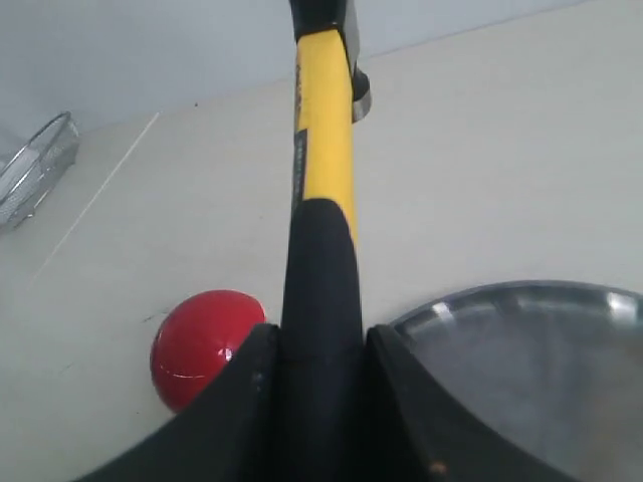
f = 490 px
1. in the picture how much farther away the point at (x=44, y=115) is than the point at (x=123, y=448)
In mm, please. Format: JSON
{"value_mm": 667}
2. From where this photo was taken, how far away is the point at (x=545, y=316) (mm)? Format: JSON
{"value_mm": 261}
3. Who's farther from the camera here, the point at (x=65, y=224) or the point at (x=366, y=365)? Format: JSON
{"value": "point at (x=65, y=224)"}
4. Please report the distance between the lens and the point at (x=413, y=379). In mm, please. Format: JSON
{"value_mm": 89}
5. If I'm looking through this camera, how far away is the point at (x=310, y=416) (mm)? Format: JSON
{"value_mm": 87}
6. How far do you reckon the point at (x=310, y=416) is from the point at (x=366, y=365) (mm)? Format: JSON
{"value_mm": 23}
